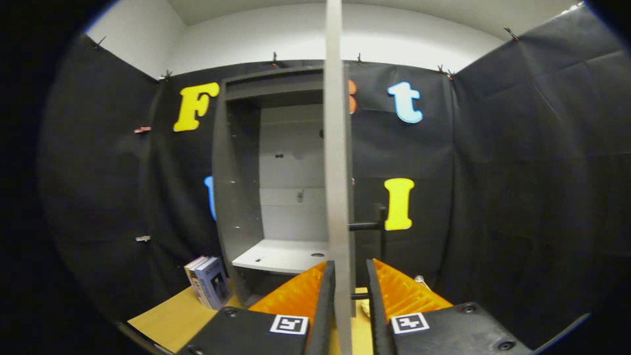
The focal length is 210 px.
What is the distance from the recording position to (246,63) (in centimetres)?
101.0

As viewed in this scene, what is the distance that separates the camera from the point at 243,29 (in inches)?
42.03

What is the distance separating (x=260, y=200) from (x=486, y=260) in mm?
1105

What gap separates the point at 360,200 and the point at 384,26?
4.455 feet

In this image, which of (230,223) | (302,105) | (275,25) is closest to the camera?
(230,223)

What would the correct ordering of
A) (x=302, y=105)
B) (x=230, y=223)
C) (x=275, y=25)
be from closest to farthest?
(x=230, y=223)
(x=302, y=105)
(x=275, y=25)

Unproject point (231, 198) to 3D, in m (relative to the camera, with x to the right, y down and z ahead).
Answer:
(-0.268, 0.077, 0.643)

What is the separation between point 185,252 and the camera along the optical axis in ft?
3.099

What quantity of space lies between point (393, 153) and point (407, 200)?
290mm

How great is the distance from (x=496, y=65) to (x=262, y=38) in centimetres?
136.4

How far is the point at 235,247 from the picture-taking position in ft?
2.066

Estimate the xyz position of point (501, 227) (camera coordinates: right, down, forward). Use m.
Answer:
(0.823, 0.278, 0.674)

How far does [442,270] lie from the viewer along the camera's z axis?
3.374 ft

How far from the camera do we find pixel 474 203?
34.14 inches

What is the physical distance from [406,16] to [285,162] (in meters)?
1.571

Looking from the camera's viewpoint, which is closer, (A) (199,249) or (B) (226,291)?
(B) (226,291)

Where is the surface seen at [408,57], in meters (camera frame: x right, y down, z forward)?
(0.553, -0.874, 1.067)

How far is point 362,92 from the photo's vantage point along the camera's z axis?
104.9 cm

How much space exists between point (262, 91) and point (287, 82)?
7.7cm

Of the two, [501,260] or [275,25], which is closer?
[501,260]

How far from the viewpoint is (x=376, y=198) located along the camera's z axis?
1.046 meters

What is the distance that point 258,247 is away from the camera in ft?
2.436
